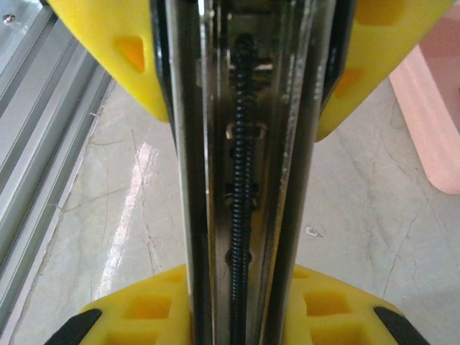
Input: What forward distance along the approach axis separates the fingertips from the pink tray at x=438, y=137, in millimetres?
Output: Around 95mm
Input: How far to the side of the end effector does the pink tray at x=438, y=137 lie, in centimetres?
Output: Right by 12.7cm
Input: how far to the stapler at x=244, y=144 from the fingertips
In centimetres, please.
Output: Around 6.1cm
